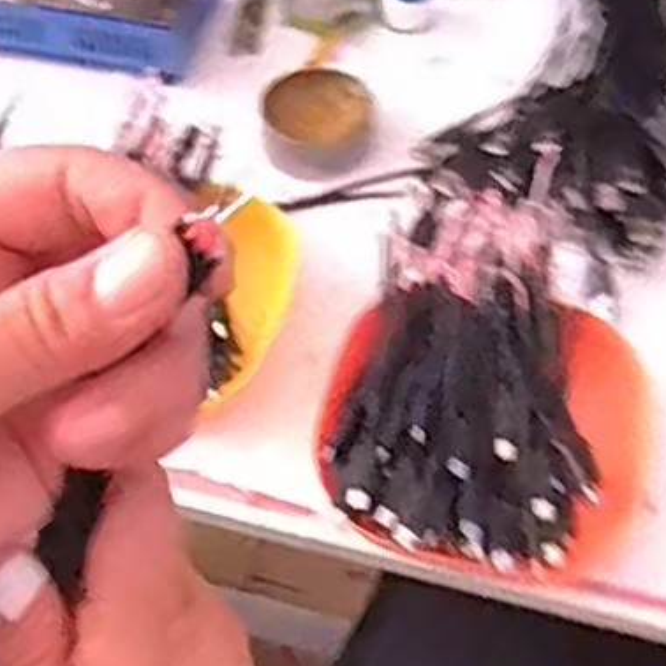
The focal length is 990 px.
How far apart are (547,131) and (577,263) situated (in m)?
0.094

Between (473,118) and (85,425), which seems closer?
(85,425)

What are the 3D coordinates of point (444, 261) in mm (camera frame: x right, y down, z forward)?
(52, -33, 457)

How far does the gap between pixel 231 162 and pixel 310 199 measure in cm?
4.7

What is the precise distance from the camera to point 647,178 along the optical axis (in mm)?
523

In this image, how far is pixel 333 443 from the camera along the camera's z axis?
40.6cm

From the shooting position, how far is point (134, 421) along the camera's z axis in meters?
0.198

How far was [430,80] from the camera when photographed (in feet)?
1.947

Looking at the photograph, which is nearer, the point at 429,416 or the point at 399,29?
the point at 429,416

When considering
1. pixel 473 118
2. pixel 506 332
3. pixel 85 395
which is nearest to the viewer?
pixel 85 395

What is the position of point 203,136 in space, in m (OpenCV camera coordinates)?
(-0.066, -0.101, 0.507)

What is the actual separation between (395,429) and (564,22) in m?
0.335

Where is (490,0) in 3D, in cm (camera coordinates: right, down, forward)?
(10.0, -21.1, 63.1)

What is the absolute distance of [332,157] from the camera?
545 mm

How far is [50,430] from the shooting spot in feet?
0.625

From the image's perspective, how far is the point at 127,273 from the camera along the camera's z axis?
181mm

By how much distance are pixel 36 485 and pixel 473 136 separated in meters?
0.401

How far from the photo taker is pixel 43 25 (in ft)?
1.859

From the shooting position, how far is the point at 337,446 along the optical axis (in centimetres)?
40.3

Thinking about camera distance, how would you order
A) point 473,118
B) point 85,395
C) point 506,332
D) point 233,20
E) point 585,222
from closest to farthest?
point 85,395
point 506,332
point 585,222
point 473,118
point 233,20

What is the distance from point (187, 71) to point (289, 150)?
112mm

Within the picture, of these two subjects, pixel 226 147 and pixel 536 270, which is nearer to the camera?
pixel 536 270

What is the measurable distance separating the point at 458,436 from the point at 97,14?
13.15 inches
